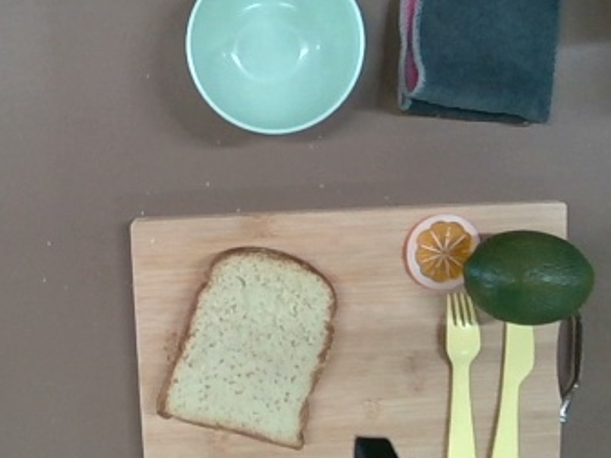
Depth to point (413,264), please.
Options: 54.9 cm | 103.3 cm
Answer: 54.9 cm
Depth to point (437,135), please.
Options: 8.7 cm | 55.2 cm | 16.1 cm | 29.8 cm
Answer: 55.2 cm
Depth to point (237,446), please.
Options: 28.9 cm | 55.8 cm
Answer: 55.8 cm
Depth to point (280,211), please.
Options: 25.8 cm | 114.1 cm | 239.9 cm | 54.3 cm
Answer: 54.3 cm
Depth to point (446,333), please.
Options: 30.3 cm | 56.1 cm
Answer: 56.1 cm
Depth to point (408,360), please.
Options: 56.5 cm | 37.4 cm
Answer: 56.5 cm
